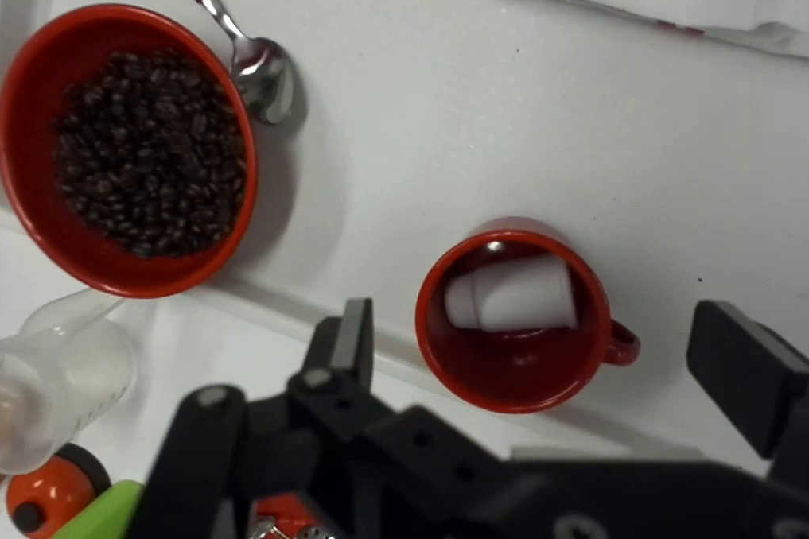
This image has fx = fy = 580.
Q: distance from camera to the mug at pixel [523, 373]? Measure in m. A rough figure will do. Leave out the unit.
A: 0.33
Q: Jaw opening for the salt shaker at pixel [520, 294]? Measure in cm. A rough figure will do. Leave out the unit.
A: 4
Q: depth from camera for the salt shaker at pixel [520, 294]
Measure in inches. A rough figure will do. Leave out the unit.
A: 13
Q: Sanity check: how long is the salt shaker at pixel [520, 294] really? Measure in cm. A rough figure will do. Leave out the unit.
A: 7
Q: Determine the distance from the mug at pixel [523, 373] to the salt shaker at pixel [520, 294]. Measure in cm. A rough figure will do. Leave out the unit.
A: 5
